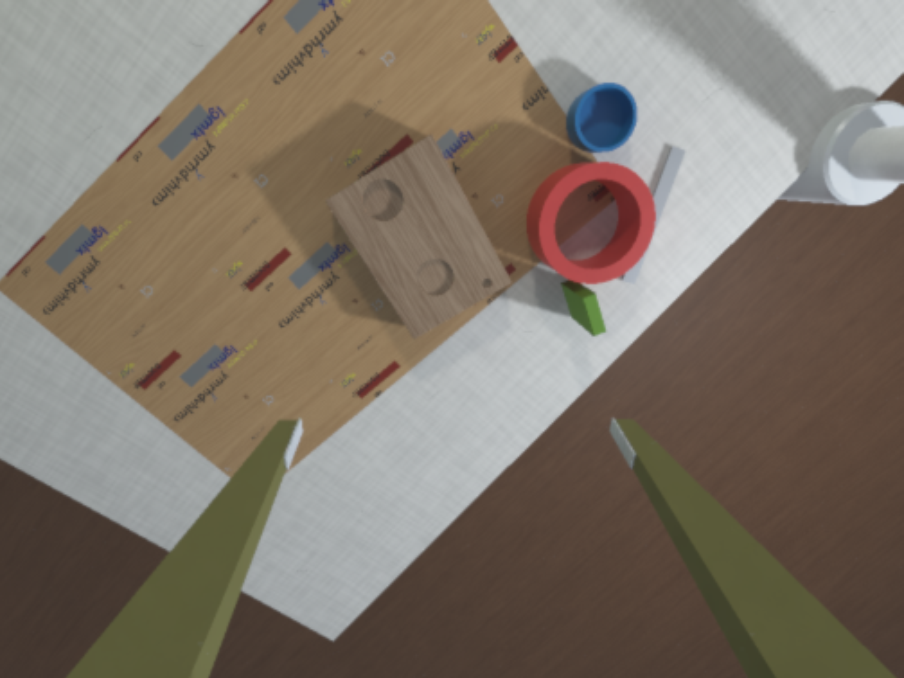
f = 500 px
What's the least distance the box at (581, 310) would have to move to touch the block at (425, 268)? About 57 millimetres
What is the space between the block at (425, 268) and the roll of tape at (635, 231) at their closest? About 35 millimetres
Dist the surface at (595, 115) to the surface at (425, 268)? About 201 millimetres
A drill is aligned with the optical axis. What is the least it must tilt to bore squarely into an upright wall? About 71°
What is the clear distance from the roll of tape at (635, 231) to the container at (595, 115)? About 8 millimetres
